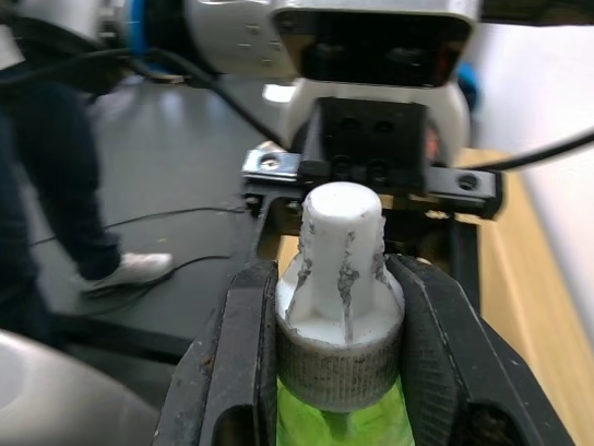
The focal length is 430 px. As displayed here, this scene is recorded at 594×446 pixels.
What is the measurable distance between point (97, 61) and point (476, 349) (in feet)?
0.825

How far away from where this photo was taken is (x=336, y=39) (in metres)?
0.101

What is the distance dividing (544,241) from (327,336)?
0.461 meters

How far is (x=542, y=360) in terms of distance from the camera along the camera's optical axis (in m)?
0.339

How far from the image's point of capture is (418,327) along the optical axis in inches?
2.95

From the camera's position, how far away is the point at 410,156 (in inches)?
5.10

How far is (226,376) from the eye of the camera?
0.203 ft

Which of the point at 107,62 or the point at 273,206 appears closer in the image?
the point at 273,206

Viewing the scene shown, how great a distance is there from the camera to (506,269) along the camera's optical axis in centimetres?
42.0

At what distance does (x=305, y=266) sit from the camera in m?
0.079

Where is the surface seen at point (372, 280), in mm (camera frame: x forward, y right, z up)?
(78, 14, -11)

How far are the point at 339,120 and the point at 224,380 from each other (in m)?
0.097

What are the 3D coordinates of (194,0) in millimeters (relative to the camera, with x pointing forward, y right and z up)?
(212, -51, 111)

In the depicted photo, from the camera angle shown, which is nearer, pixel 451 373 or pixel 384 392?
pixel 451 373

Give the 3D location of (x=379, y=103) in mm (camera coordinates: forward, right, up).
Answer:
(136, 26, 38)

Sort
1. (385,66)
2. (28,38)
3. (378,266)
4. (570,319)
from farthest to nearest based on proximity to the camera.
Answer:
(570,319)
(28,38)
(385,66)
(378,266)

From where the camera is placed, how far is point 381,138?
0.133 meters

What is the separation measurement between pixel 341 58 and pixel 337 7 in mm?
24

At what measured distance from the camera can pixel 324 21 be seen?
0.093 m

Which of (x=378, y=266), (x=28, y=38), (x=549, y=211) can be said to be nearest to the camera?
(x=378, y=266)

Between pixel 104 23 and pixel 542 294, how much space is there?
16.26 inches

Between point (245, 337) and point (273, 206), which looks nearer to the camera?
point (245, 337)
